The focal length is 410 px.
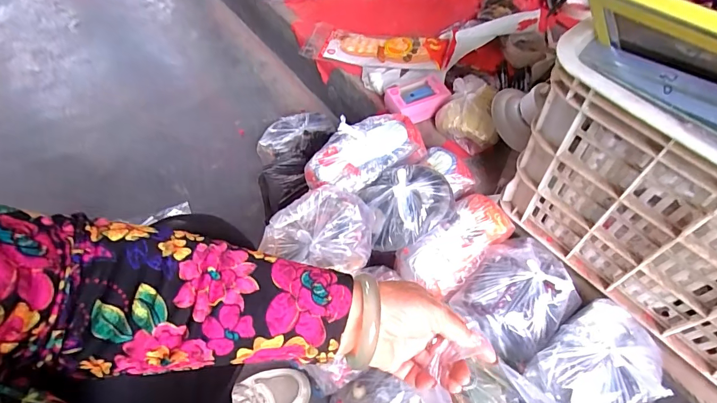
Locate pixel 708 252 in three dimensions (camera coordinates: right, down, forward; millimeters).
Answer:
(353, 52, 404)

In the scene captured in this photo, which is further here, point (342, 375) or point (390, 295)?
point (342, 375)

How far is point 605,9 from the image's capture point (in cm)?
37.2

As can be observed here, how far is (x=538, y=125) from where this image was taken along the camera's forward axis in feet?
1.60

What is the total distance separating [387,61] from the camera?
0.86 m

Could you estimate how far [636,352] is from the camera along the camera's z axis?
1.611ft

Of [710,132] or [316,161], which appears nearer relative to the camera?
[710,132]

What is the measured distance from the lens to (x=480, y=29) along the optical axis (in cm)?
86.6

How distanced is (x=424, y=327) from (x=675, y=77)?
31.4 centimetres

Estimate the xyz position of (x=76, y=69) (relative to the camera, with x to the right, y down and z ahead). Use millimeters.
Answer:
(-904, -423, 1322)

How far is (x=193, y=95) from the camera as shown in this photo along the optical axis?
1.21 m

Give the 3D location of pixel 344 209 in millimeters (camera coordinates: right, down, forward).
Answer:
(-19, 11, 564)

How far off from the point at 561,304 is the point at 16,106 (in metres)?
1.53

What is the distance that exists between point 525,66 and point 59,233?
0.86 meters

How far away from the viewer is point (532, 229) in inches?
24.48

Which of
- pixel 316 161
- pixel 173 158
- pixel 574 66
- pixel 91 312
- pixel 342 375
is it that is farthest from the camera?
pixel 173 158

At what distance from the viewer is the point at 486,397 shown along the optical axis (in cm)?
49.1

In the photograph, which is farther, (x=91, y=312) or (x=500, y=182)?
(x=500, y=182)

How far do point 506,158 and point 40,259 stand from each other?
0.65 m

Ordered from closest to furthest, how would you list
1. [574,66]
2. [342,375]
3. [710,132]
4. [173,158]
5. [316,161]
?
1. [710,132]
2. [574,66]
3. [342,375]
4. [316,161]
5. [173,158]

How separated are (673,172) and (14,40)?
6.286 feet

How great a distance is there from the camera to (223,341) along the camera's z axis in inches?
11.57

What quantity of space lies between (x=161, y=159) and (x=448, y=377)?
92.2cm
